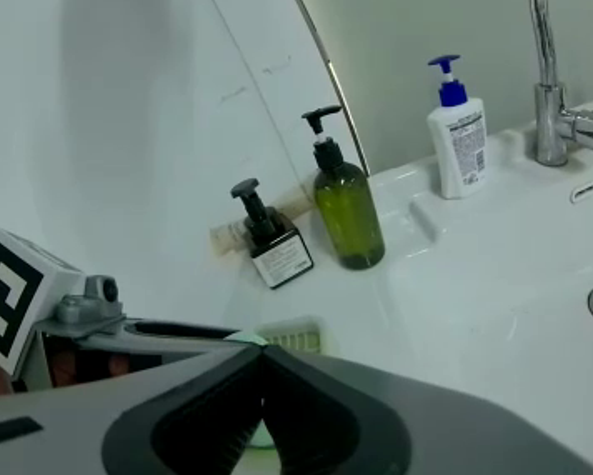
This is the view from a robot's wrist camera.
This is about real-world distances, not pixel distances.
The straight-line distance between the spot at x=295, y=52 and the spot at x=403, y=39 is 6 in.
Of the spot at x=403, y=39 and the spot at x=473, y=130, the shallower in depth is the spot at x=473, y=130.
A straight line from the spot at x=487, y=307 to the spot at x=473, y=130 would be 7 in long.
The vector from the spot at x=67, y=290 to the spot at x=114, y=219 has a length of 14 in.
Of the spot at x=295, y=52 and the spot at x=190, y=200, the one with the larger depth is the spot at x=190, y=200.
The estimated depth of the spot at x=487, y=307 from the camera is 8 in.
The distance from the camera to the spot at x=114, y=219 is 16 in.
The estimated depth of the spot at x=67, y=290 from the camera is 5 in.
